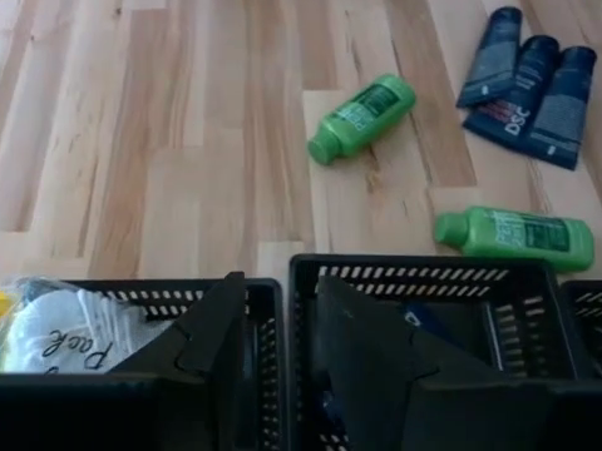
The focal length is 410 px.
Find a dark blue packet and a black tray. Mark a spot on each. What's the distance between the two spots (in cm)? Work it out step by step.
Dark blue packet: pixel (491, 77), depth ≈ 33.5 cm
Black tray: pixel (493, 300), depth ≈ 27.2 cm
Offset in the image plane ≈ 17.9 cm
Depth offset = 33.5 - 27.2 = 6.3 cm
Distance = √(offset in the image plane² + depth offset²) = √(17.9² + 6.3²) = 19.0 cm
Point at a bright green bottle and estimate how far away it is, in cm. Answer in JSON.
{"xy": [493, 232], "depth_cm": 27.6}
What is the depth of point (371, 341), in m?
0.072
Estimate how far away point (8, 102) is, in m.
0.371
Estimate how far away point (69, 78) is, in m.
0.380
